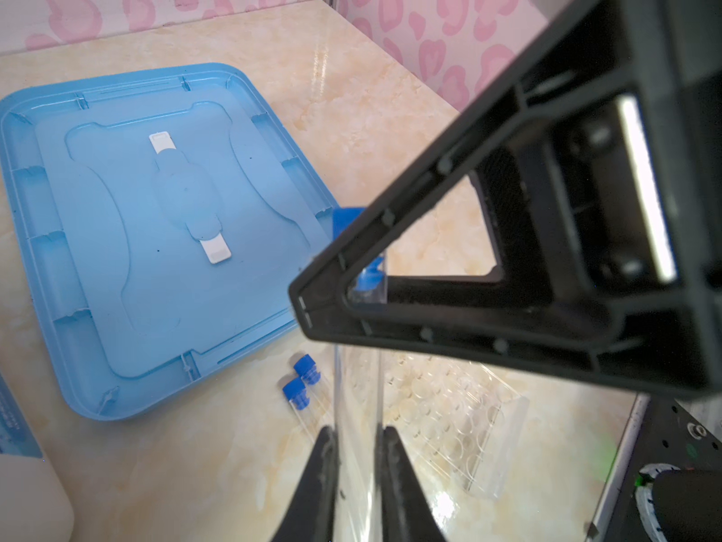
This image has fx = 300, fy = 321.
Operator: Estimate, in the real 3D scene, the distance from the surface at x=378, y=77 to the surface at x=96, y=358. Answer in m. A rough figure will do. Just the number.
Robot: 0.48
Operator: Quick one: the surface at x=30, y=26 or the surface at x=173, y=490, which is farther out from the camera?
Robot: surface at x=30, y=26
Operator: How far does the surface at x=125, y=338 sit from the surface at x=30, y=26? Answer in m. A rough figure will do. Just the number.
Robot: 0.41
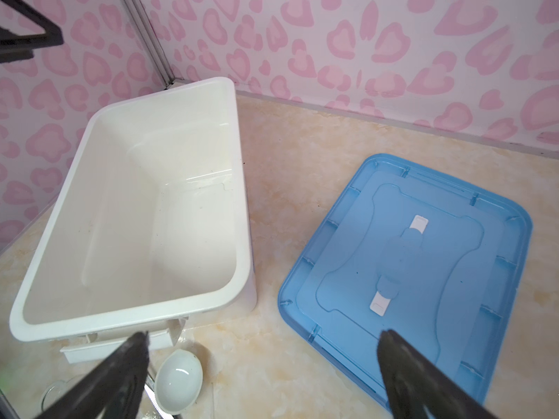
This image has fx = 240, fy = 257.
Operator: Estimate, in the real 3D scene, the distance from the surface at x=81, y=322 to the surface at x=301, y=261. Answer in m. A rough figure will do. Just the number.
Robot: 0.27
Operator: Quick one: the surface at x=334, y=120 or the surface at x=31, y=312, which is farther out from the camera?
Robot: surface at x=334, y=120
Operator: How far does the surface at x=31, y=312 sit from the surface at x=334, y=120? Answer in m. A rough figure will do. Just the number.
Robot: 0.56
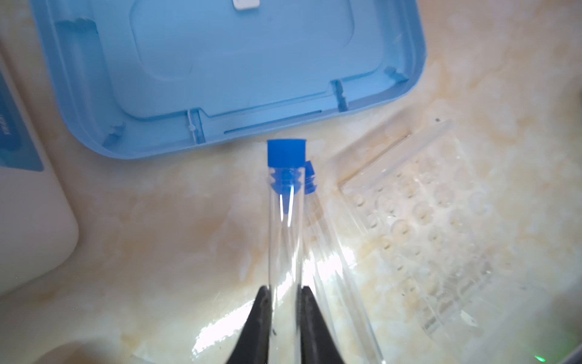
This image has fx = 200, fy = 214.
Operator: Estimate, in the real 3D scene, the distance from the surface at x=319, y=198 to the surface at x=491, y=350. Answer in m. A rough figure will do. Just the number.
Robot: 0.19
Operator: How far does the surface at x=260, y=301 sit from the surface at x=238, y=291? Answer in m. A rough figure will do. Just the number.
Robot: 0.07
